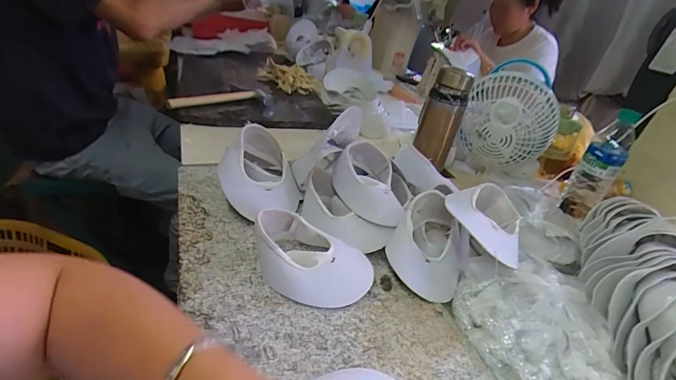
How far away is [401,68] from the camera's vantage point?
163.5cm

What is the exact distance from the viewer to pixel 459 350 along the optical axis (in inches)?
16.10

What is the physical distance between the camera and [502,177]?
85.6cm

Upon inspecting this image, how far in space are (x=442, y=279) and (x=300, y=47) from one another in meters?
1.19

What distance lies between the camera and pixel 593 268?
48.8 cm

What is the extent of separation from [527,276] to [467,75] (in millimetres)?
422

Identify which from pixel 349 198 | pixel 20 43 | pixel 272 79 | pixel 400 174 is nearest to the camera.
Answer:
pixel 349 198

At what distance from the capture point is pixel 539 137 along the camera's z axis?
2.535 ft

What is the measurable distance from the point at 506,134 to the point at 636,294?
1.308ft

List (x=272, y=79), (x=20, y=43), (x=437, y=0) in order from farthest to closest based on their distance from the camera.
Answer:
(x=437, y=0) > (x=272, y=79) > (x=20, y=43)

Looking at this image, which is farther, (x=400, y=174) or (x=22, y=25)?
(x=22, y=25)

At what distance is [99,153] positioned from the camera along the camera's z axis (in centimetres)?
96.4

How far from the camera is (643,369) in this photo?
39.5cm

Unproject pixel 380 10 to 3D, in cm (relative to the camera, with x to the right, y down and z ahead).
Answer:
(17.3, -73.0, 152.2)

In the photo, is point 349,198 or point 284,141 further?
point 284,141

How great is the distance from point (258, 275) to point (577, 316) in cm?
37.7

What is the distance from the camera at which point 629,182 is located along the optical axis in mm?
723

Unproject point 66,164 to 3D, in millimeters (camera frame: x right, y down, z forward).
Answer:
(-694, -66, 953)

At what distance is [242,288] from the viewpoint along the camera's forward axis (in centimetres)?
43.2

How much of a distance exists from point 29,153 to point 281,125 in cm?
66.0

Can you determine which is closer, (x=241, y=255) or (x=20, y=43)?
(x=241, y=255)

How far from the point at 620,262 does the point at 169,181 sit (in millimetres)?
993

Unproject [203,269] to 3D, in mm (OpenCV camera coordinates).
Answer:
(-160, 95, 446)
